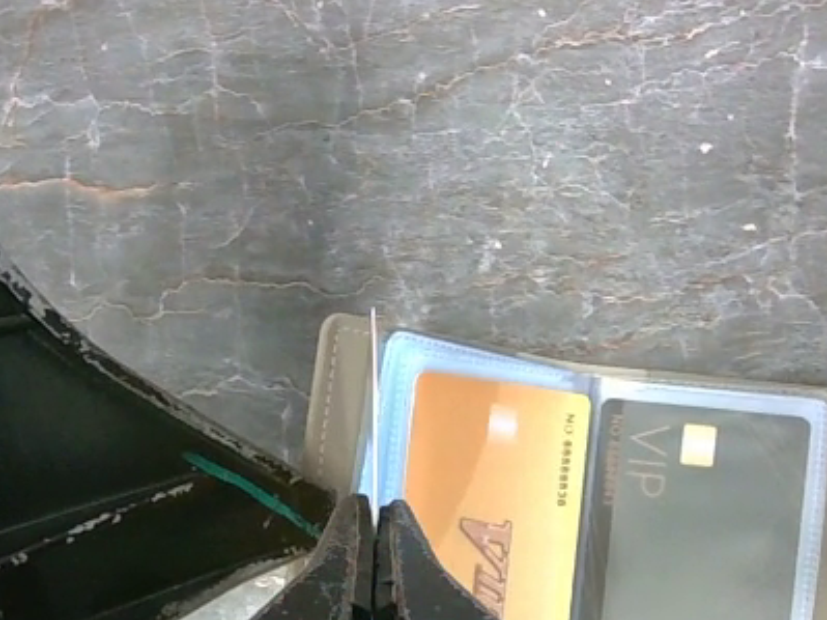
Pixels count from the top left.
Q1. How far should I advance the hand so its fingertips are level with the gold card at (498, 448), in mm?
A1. Roughly 56 mm.

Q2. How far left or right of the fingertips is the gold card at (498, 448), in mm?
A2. That's 34 mm right.

